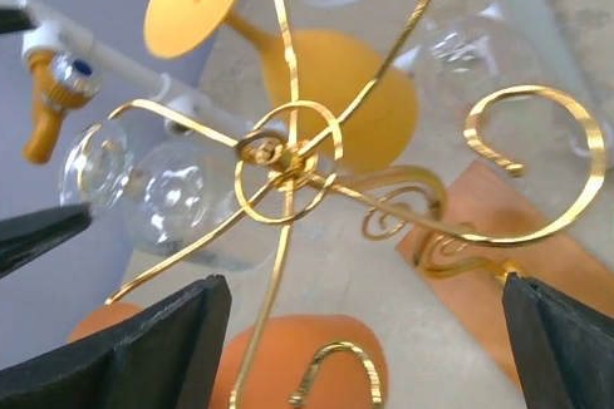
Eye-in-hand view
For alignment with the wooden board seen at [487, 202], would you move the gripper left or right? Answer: Right
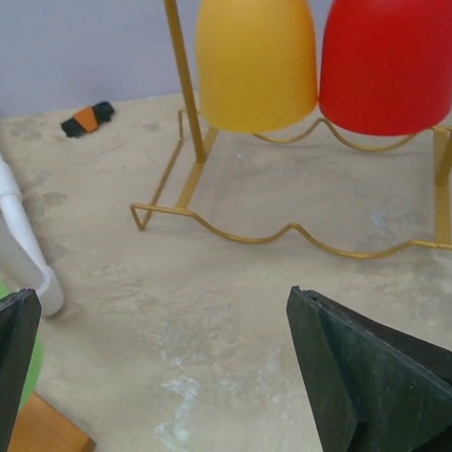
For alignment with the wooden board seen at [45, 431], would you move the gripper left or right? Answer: Left
